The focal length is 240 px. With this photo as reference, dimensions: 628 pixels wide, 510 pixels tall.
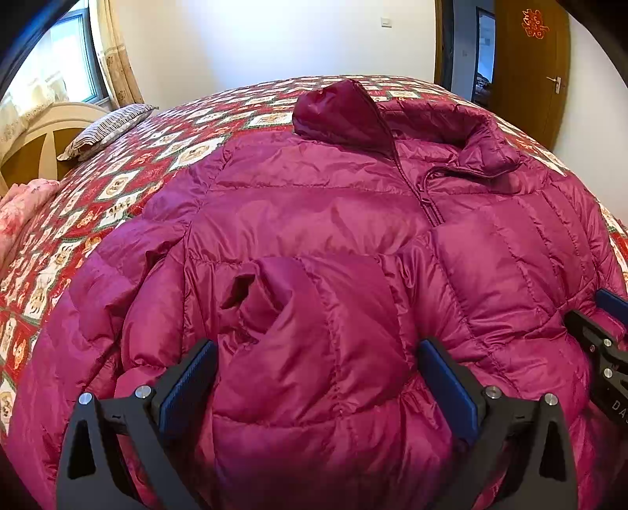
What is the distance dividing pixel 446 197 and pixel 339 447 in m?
0.175

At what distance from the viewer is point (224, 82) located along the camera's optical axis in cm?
148.3

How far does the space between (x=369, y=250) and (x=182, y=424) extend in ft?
0.375

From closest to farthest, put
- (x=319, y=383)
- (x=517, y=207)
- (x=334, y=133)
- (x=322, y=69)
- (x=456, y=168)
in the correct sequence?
(x=319, y=383) → (x=517, y=207) → (x=456, y=168) → (x=334, y=133) → (x=322, y=69)

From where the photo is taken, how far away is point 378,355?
8.0 cm

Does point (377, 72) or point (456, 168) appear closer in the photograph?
point (456, 168)

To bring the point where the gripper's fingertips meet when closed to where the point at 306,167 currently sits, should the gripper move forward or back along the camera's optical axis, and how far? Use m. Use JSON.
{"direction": "forward", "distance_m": 0.041}

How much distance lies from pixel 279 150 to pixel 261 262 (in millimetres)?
133

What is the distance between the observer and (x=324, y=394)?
7.0 cm

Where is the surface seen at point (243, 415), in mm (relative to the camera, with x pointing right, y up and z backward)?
(-24, -47, -66)

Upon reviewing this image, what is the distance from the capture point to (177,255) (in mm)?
120

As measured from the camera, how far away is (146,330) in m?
0.088

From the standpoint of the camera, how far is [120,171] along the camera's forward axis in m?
0.352

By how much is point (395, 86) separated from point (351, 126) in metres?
0.664

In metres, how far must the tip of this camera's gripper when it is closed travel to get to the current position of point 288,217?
0.067

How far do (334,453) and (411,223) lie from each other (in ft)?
0.414

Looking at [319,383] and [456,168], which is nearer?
[319,383]

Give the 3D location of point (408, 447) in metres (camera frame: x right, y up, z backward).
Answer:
(0.032, -0.062, -0.064)

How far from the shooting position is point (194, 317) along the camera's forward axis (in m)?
0.104

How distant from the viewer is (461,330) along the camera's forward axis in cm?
9.4

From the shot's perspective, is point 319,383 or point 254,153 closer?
point 319,383

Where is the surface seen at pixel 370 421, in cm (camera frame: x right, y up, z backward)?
(1.8, -5.0, -6.7)

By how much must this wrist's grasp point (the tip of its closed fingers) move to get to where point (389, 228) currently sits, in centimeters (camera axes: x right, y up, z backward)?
(4.1, 5.8, 0.0)

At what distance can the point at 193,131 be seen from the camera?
1.361ft

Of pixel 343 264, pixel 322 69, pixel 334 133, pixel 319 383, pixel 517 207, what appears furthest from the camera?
pixel 322 69

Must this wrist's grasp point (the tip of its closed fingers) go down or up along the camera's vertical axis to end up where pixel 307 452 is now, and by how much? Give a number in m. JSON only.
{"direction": "down", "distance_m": 0.021}

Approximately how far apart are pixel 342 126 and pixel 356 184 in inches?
2.66
